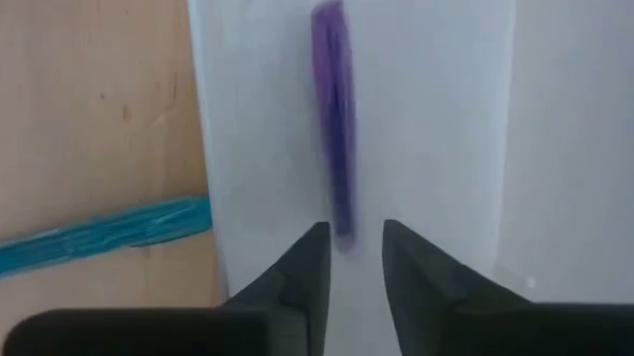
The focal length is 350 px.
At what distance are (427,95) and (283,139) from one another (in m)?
0.06

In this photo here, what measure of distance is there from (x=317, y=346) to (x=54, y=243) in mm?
97

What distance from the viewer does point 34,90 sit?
0.351 feet

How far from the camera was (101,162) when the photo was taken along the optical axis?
0.382 ft

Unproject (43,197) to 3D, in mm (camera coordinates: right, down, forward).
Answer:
(-89, 6, 114)

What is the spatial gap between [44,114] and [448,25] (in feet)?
0.48

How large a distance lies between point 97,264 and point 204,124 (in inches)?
2.42

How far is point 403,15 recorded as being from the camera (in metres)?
0.13

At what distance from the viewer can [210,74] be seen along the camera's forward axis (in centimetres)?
11.9

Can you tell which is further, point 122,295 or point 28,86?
point 122,295

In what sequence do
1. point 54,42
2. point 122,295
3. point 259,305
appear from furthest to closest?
point 122,295 > point 54,42 > point 259,305

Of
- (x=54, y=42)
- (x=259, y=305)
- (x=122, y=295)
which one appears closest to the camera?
(x=259, y=305)

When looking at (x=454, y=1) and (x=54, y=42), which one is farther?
(x=454, y=1)

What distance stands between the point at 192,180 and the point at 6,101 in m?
0.06

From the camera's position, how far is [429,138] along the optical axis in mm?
146

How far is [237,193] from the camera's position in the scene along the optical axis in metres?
0.13

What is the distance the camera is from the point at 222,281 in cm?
13.7

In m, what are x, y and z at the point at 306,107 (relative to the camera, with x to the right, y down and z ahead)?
(-0.004, -0.026, 0.128)

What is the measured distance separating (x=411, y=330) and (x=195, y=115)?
0.10 m

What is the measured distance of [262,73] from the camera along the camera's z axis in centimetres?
12.2

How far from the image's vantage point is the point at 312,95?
0.420ft

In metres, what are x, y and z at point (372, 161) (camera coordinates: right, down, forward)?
(0.023, -0.007, 0.141)
